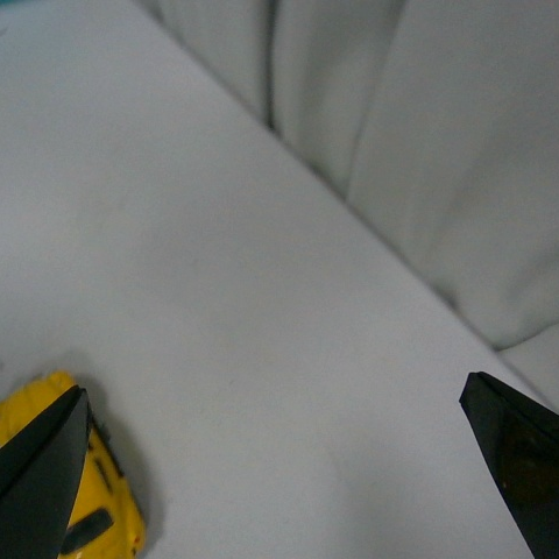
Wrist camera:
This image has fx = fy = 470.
1. How far ahead along the tool axis is the toy from the TCP? I need it in centimeters. A rough figure will do.
~5cm
2. To center the toy on the gripper's axis, what sideways and vertical motion is required? I need it in centimeters. A rough figure will do.
Left 6cm, down 13cm
